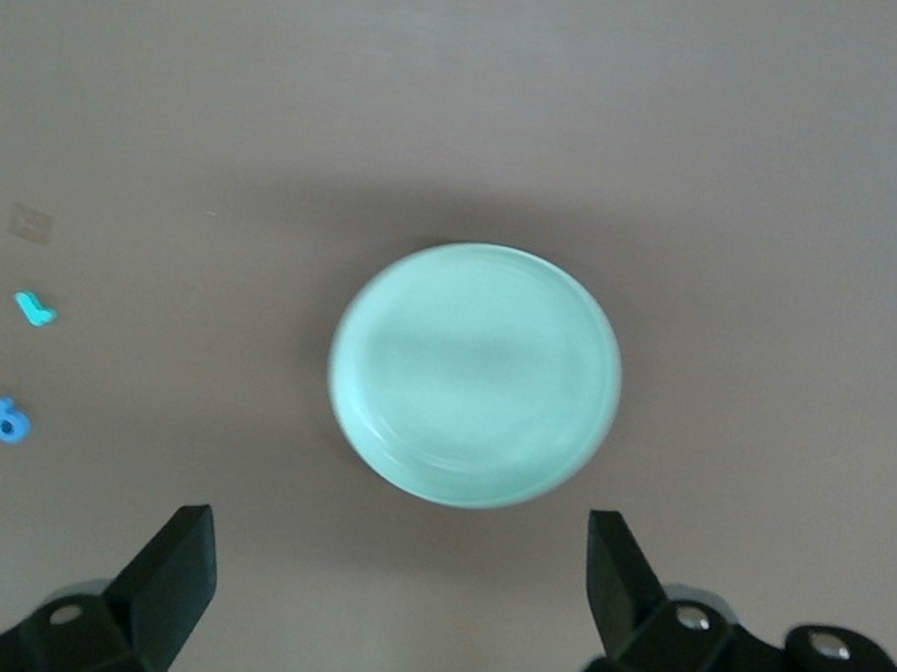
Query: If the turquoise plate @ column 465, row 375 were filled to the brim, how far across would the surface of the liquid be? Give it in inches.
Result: 7.4
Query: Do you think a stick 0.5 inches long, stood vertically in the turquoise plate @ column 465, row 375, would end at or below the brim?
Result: yes
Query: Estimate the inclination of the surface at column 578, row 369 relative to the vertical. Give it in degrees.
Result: 70
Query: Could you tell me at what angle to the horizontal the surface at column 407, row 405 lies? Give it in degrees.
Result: 4
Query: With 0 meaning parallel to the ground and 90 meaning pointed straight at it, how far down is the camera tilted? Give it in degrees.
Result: 70
